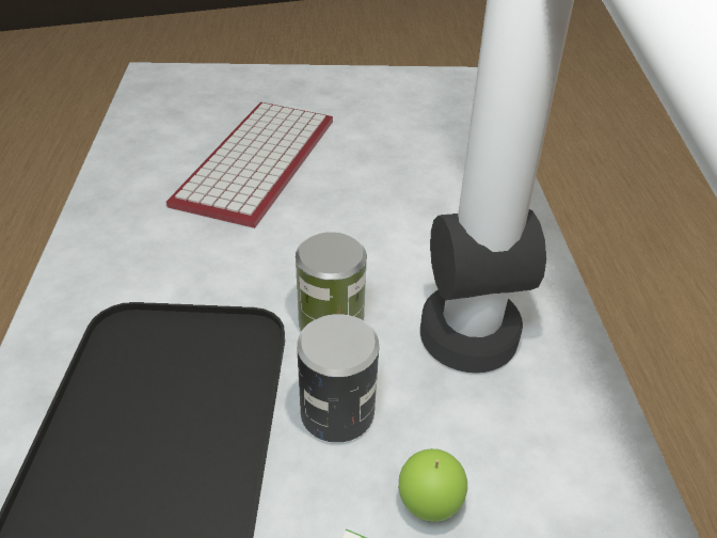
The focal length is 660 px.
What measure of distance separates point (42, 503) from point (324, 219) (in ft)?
1.559

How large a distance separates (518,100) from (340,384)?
0.922ft

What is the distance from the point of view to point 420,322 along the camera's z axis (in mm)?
738

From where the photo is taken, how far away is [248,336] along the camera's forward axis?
73.3cm

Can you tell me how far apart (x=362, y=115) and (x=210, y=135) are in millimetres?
253

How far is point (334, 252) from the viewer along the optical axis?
26.76 inches

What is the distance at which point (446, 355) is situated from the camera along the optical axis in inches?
27.47

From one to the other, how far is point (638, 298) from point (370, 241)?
1.443 meters

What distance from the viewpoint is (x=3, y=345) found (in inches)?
28.38

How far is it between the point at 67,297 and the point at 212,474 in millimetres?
307

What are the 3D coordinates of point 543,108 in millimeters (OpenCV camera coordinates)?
(153, -132, 534)

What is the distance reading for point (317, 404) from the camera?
1.965ft

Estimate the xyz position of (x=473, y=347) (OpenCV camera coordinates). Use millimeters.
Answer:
(121, 83, 687)

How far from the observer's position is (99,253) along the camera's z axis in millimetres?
835

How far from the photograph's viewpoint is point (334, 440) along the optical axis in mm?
630

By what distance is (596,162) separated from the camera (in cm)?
259.5

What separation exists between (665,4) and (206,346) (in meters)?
0.563

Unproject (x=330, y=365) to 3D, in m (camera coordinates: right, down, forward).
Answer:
(-0.024, 0.084, 0.568)
